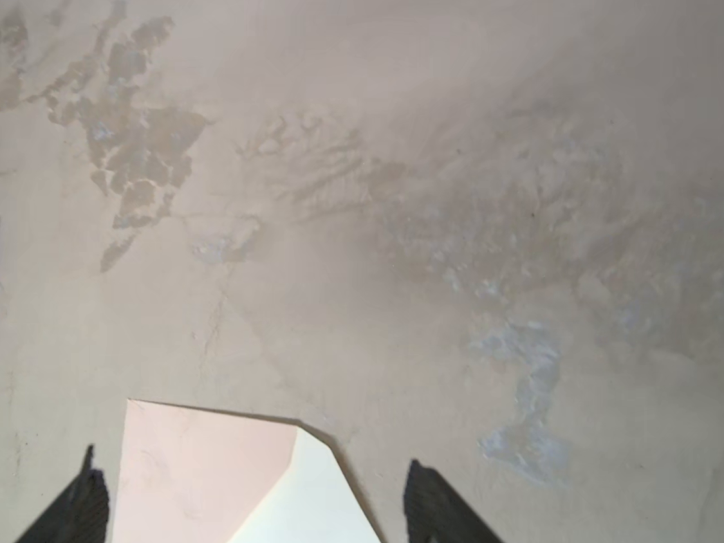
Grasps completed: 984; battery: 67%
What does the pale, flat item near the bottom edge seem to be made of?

It seems to be made of paper or thin card.

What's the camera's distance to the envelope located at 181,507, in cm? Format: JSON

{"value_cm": 22.0}

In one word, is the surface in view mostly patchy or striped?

Patchy

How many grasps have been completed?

984 grasps

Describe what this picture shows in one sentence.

A pale pink and white flat item with a folded look lies on a worn, blotchy grey-beige surface, with two dark gripper tips at the bottom edge.

